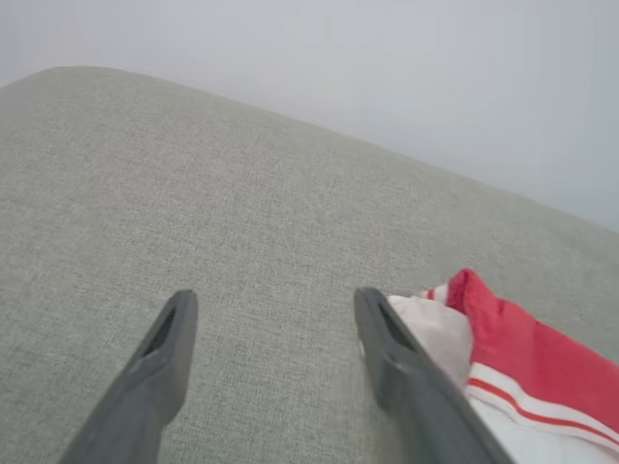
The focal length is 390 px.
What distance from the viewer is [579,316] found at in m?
0.30

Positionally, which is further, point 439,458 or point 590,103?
point 590,103

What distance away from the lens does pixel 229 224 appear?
0.27m

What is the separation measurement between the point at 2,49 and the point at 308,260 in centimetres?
61.0

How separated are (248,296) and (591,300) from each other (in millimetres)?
277

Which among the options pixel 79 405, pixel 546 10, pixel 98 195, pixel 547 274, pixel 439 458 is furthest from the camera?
pixel 546 10

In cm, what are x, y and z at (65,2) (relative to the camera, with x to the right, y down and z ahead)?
(-33.0, -31.2, 50.1)

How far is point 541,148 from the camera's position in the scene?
0.61 m

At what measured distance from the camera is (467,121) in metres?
0.59

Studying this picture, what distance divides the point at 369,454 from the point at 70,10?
2.069 feet

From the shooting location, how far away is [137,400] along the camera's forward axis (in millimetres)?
69

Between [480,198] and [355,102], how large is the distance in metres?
0.25

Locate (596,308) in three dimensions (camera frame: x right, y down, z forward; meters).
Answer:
(0.224, 0.060, 0.317)

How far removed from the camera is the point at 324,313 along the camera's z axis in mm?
235

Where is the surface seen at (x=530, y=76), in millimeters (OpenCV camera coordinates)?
(295, -209, 545)

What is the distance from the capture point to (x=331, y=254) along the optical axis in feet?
0.90

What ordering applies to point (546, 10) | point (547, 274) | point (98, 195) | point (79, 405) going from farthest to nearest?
point (546, 10), point (547, 274), point (98, 195), point (79, 405)

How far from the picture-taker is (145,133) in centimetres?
33.6

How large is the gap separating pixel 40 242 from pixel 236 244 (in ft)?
0.39

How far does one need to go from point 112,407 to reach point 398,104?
57.6 cm

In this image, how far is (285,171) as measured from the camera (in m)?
0.34

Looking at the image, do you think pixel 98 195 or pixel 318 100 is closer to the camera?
pixel 98 195

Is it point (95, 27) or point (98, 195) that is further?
point (95, 27)
